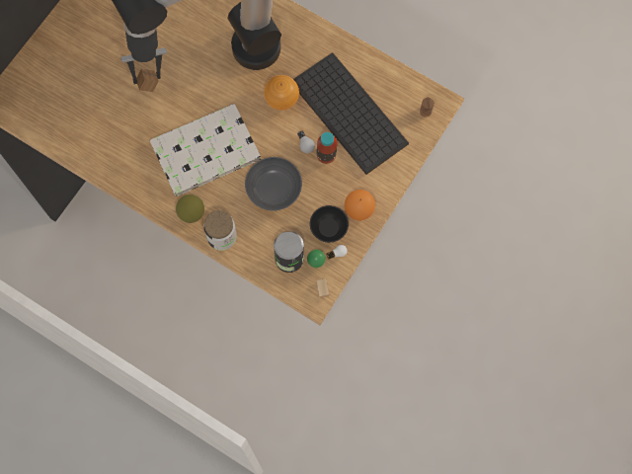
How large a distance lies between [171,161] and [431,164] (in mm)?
1203

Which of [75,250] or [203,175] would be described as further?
[75,250]

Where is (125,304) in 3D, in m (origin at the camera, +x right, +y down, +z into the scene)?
(-0.602, 0.214, 3.194)

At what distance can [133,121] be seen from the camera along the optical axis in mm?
2436

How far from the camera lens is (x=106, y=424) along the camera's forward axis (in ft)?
10.119

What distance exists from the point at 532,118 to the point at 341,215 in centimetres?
129.0

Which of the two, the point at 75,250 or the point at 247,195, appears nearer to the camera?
the point at 247,195

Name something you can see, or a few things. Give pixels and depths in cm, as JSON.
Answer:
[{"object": "bowl", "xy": [329, 223], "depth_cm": 236.3}]

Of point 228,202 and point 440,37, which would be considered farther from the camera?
point 440,37

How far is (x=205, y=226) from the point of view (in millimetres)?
2255

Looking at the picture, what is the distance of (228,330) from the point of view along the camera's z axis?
3174mm

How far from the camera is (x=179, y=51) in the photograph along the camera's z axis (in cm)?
249.2

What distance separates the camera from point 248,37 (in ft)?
7.703

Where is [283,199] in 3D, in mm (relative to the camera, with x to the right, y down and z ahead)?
(-76, -87, 2377)

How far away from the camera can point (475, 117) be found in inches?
133.77

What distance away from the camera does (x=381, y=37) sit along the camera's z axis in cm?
348.1

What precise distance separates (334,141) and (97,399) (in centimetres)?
127.4

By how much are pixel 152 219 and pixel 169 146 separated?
0.592 ft
